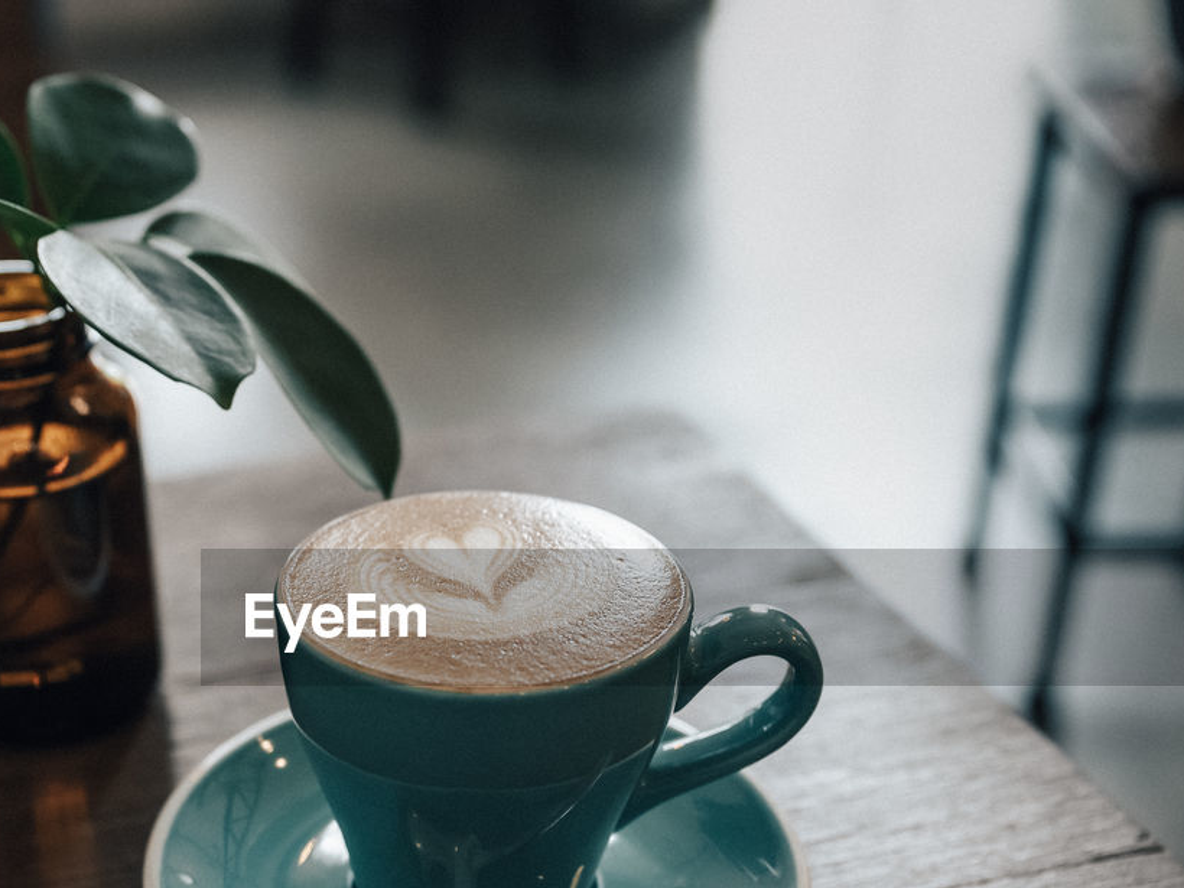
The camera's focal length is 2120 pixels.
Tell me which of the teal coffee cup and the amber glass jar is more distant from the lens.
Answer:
amber glass jar
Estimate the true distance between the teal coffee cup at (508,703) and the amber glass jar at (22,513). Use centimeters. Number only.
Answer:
17.6
